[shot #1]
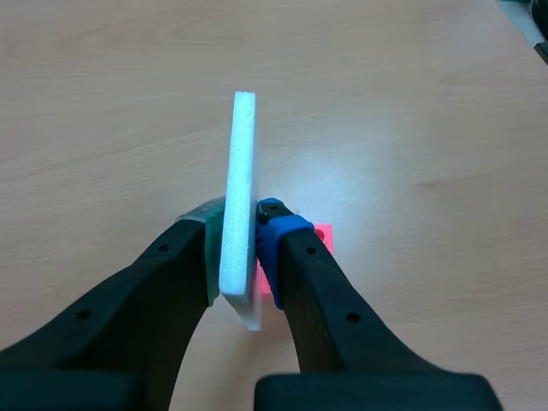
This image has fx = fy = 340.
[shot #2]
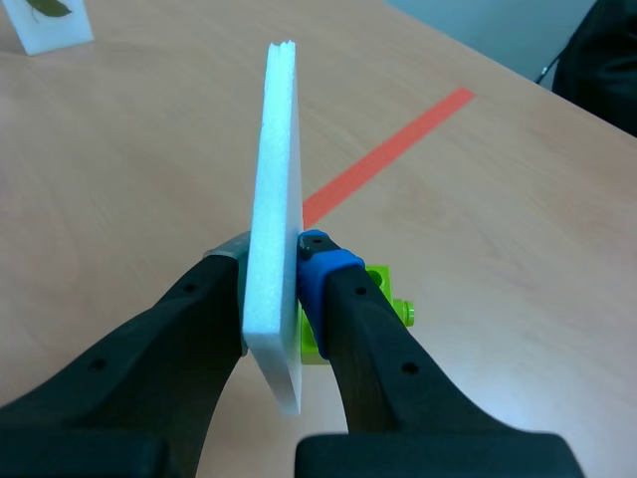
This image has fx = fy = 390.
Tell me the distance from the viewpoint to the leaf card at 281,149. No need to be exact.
The leaf card at 281,149 is at a depth of 0.09 m.
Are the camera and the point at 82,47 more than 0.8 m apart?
No.
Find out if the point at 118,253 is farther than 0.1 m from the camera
Yes.
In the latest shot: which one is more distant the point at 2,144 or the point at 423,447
Comparing how far the point at 2,144 and the point at 423,447 are from the camera, the farther is the point at 2,144.
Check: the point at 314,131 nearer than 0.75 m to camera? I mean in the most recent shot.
Yes.
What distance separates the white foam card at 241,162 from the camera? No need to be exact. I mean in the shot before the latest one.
From the look of it, the white foam card at 241,162 is 0.10 m from the camera.
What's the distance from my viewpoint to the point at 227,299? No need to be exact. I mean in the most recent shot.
Looking through the camera, the point at 227,299 is about 0.10 m away.
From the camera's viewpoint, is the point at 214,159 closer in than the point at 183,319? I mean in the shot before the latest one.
No.
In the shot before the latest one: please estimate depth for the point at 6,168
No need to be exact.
The camera's distance to the point at 6,168 comes out to 0.22 m.
